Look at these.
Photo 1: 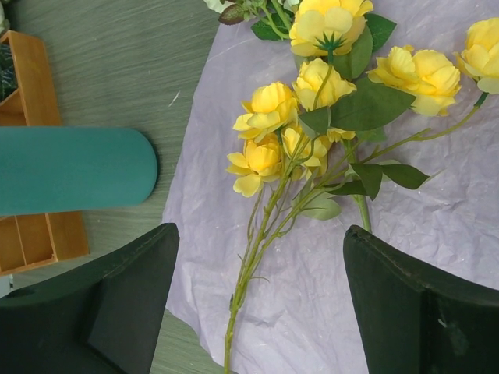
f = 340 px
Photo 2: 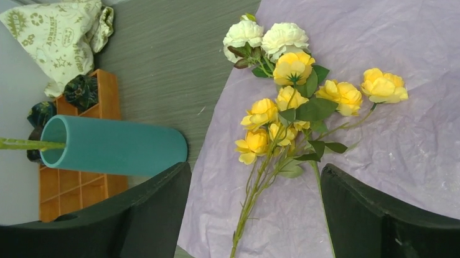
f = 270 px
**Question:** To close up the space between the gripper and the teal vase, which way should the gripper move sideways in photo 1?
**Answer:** left

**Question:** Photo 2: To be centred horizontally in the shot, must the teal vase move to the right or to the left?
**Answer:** right

